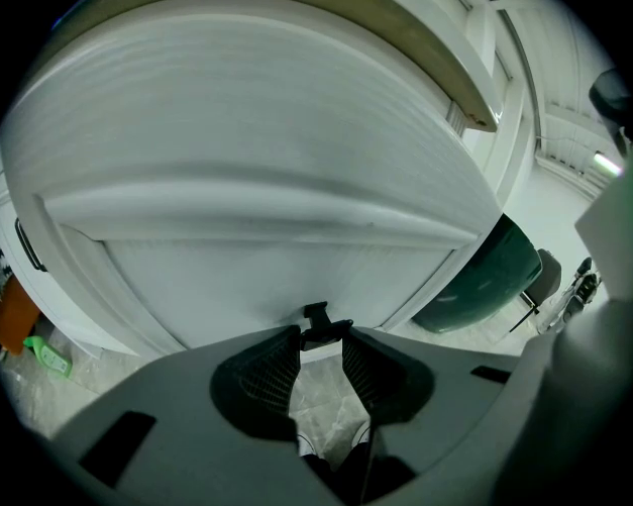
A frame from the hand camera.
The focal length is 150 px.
The distance between the lens and the spot at pixel (455,294) is 51 cm.
The real-world distance between the spot at pixel (325,387) and the spot at pixel (456,302) is approximately 65 cm.
The camera's distance to the spot at pixel (325,387) comes out to 41 cm.
